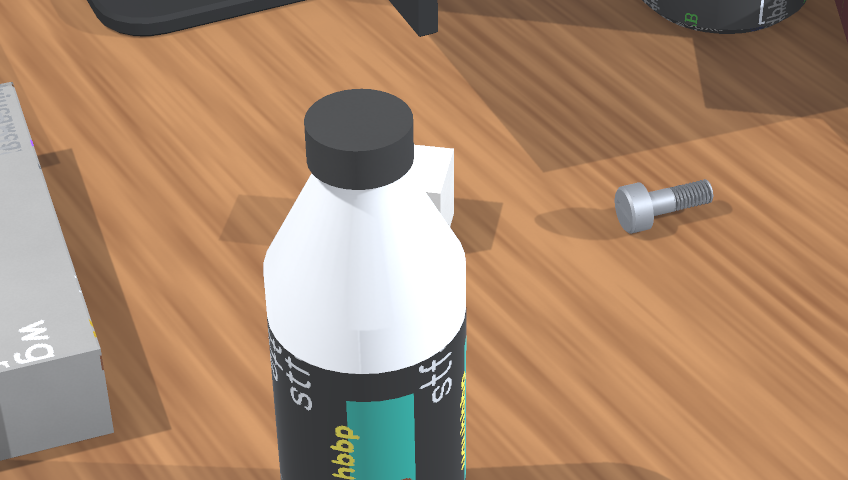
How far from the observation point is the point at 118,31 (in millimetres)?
863

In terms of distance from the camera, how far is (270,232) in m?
0.749

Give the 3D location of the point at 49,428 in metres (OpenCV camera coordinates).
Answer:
(-0.129, 0.065, 0.649)

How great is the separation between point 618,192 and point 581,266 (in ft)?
0.116

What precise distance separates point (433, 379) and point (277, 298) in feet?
0.170

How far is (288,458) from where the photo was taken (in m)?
0.577

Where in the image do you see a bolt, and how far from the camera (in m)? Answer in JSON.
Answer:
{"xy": [657, 202], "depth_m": 0.740}

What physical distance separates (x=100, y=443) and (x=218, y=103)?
21.0 centimetres

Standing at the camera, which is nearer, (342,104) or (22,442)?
(342,104)

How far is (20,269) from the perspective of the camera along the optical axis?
26.30 inches

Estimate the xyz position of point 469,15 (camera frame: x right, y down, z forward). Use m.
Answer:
(0.021, -0.104, 0.874)

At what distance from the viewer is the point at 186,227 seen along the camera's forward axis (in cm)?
75.2

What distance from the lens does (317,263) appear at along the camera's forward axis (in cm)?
52.5

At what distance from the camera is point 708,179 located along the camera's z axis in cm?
77.3

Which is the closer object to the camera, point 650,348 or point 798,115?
point 650,348

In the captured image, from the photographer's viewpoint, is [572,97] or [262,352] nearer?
[262,352]

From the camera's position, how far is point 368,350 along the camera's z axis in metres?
0.531

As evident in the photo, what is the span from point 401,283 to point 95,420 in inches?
6.90
